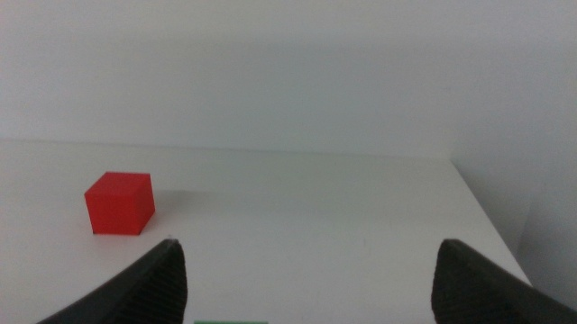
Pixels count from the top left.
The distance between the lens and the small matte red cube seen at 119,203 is 42.3cm.
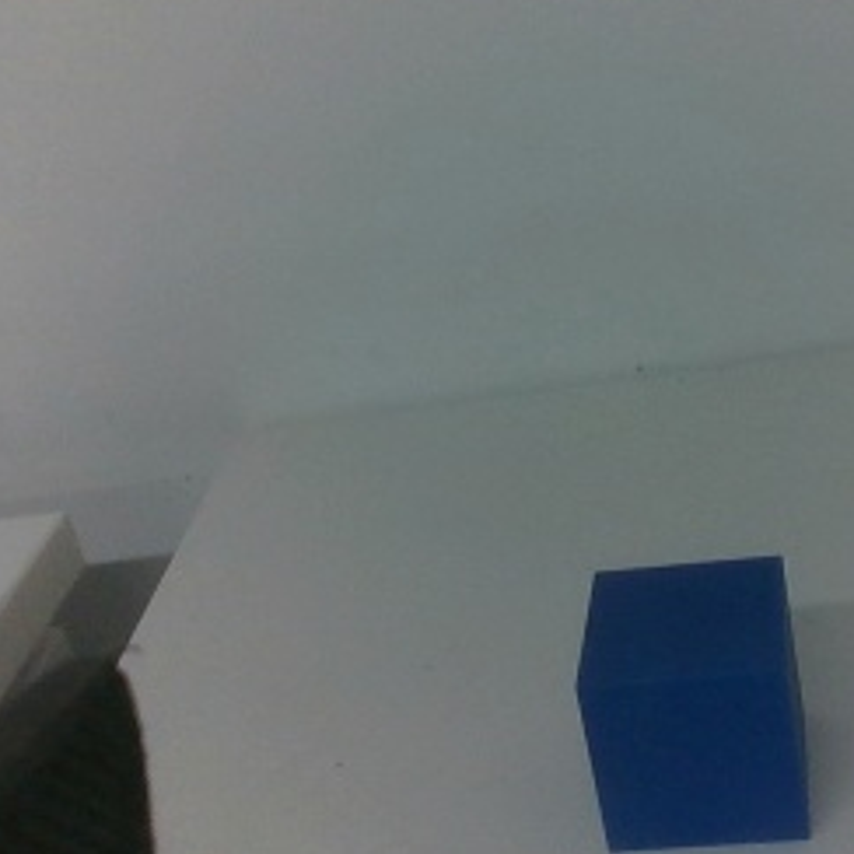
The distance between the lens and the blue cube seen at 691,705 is 37.2cm.
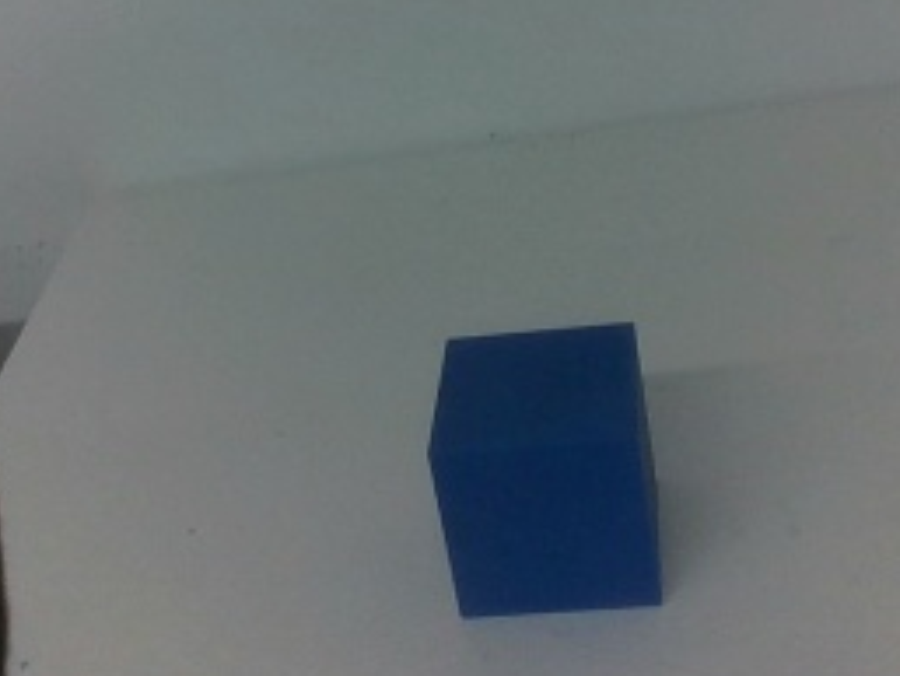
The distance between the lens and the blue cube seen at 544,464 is 37.1cm.
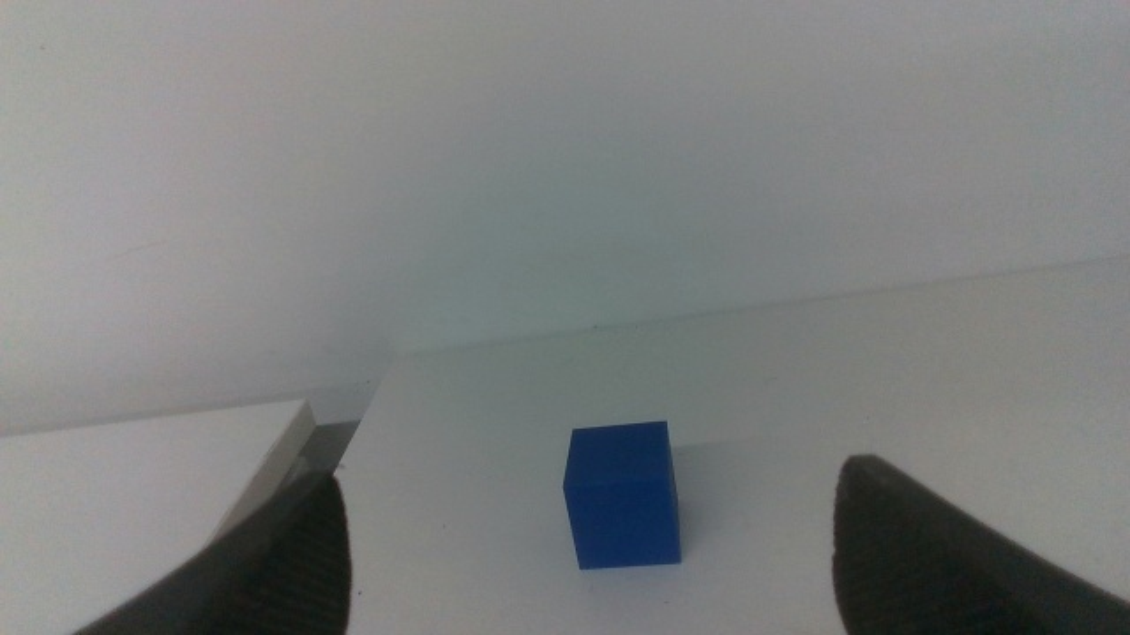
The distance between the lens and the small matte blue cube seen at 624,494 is 37.2cm.
